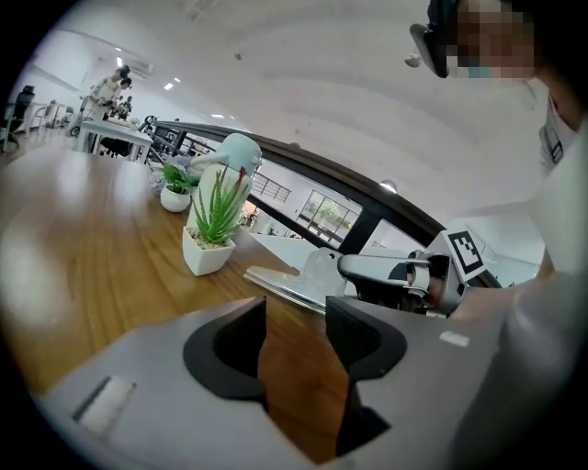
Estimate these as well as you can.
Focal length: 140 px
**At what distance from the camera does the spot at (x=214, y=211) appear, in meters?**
That's 0.144 m.

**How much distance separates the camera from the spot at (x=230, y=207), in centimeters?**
I'd say 15.3 cm.

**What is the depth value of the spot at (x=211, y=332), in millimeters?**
Its depth is about 50 mm.

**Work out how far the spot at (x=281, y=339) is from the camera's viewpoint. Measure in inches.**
I'd say 5.2 in.

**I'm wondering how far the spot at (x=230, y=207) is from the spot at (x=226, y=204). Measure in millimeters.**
Best guess: 6 mm.

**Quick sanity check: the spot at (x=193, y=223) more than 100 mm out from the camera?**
Yes.

